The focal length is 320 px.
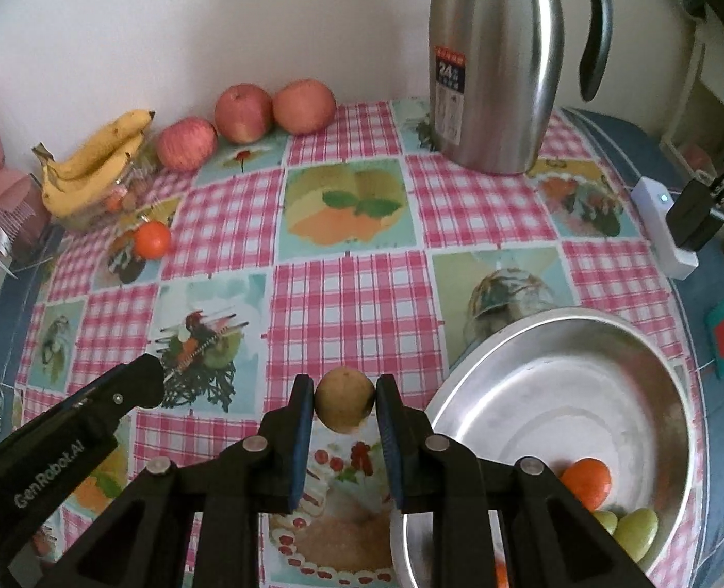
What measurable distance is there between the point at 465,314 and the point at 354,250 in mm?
100

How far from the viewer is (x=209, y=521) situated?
0.153 feet

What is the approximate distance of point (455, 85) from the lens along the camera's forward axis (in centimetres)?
22.3

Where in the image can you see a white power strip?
[665, 227]

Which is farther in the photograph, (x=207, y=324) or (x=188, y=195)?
(x=188, y=195)

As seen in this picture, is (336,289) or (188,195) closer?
(336,289)

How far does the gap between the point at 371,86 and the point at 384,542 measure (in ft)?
1.536

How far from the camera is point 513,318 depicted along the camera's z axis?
0.697 ft

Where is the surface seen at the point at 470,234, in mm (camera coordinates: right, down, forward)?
(90, -49, 248)

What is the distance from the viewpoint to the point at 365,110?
0.355 meters

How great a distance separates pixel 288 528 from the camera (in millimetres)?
161

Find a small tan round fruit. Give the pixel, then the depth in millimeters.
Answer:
(344, 398), 113 millimeters

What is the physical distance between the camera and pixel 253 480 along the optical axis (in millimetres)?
65

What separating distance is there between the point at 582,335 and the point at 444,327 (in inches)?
4.00

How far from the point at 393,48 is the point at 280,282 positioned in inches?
12.53

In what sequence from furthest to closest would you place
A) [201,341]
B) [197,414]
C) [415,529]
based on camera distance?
[201,341]
[197,414]
[415,529]

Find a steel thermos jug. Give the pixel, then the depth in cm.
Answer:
[492, 62], 18.8 cm

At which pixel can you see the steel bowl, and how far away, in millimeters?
[497,356], 175 millimeters

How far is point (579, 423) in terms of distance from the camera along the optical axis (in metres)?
0.171

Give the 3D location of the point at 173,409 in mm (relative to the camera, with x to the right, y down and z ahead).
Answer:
(-147, 90, 205)

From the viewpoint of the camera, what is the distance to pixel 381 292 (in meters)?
0.233
